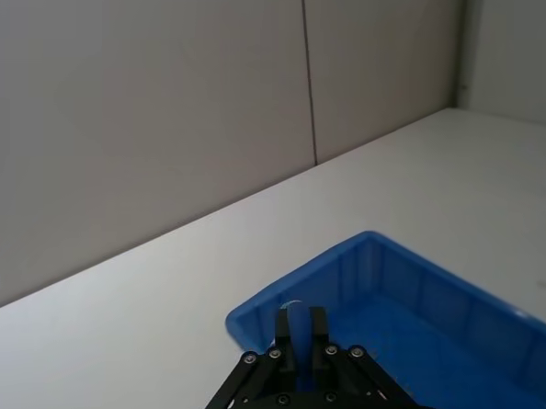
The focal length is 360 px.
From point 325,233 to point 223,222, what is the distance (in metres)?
0.151

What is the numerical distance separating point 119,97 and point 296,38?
279mm

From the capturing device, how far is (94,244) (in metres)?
0.461

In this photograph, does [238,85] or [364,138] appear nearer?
[238,85]

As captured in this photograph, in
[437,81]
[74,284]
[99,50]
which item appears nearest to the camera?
[99,50]

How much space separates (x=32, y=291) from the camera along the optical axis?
0.436 m

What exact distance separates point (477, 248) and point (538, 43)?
19.65 inches

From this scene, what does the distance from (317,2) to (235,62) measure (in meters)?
0.172

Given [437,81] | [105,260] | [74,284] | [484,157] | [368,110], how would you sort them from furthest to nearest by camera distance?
[437,81] → [368,110] → [484,157] → [105,260] → [74,284]

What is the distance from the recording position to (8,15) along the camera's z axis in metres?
0.335

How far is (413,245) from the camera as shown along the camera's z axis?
0.448 meters

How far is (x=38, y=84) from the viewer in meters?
0.365

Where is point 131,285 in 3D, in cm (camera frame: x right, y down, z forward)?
(-16.8, 9.6, 43.7)

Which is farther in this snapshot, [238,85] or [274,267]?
[238,85]

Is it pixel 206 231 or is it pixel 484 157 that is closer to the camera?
pixel 206 231

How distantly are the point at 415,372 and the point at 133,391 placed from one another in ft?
0.791

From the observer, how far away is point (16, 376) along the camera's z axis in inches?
13.47

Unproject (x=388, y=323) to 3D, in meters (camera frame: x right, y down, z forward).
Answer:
(0.111, 0.114, 0.348)

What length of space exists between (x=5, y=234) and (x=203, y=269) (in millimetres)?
217

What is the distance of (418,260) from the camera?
0.323 m

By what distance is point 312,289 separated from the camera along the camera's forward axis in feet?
1.066

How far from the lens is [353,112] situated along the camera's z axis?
0.677 m

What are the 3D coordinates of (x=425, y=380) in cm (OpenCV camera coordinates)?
(12.4, 14.4, 29.4)
